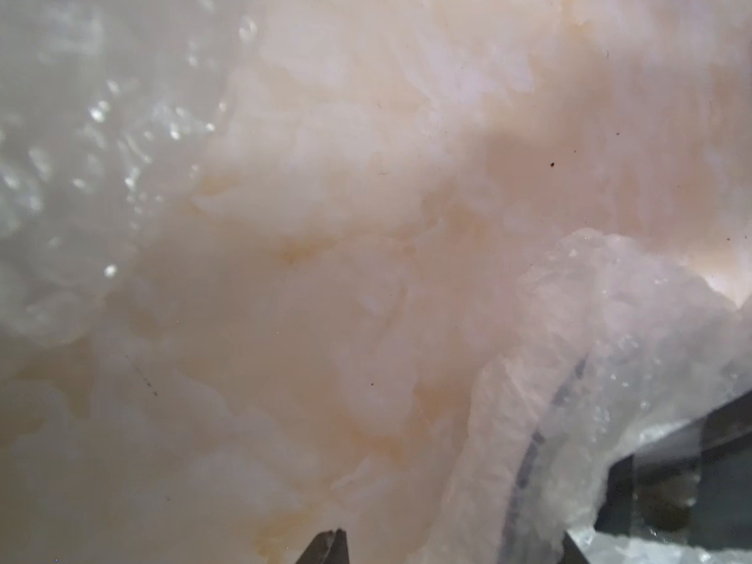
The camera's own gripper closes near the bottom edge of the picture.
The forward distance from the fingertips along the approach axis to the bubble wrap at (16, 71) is 3.7 centimetres.
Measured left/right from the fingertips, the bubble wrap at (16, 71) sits 8.6 centimetres left.
